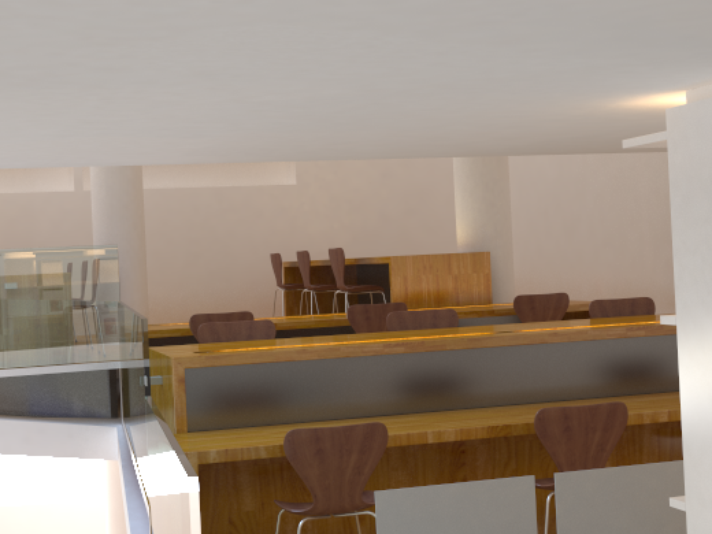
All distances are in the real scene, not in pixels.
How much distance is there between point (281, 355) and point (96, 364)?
318 centimetres

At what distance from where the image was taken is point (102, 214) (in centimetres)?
978

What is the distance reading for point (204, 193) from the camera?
11.9 m

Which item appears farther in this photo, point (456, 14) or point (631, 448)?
point (631, 448)

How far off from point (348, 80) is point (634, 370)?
408cm

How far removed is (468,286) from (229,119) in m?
6.66

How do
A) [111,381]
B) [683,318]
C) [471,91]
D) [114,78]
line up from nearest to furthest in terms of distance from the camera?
[114,78], [471,91], [683,318], [111,381]

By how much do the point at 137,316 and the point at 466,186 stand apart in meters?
4.55

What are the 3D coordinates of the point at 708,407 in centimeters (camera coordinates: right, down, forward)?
(60, 24, 209)

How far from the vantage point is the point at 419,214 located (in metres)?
12.6

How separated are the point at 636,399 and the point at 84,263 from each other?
13.0ft

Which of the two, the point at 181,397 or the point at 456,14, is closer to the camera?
the point at 456,14

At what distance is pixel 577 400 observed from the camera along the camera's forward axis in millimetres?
5493

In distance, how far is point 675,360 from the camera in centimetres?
568

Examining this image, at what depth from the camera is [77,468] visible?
11622 mm

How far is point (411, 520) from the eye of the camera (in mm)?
3237

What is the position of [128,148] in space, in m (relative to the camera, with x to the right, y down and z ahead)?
(-0.50, -0.26, 2.65)

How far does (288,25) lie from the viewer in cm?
137

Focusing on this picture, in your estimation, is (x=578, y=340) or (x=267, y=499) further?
(x=578, y=340)

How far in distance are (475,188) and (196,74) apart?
771 cm

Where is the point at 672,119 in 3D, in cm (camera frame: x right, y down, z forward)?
(55, -26, 215)

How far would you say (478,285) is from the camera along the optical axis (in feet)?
28.9

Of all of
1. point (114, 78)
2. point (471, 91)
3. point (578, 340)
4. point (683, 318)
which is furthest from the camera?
point (578, 340)
